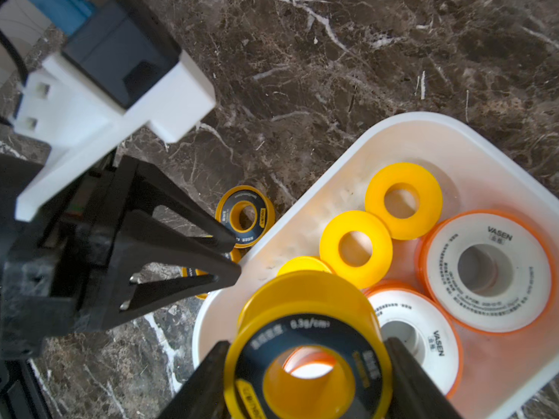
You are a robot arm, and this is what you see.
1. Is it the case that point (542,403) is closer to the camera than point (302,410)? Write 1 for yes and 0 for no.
0
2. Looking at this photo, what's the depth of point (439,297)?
15.4 centimeters.
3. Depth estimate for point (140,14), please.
9.3 centimeters.
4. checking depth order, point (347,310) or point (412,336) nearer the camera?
Point (347,310).
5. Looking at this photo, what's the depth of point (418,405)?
6.1 centimeters.
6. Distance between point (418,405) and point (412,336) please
11.4 centimeters.
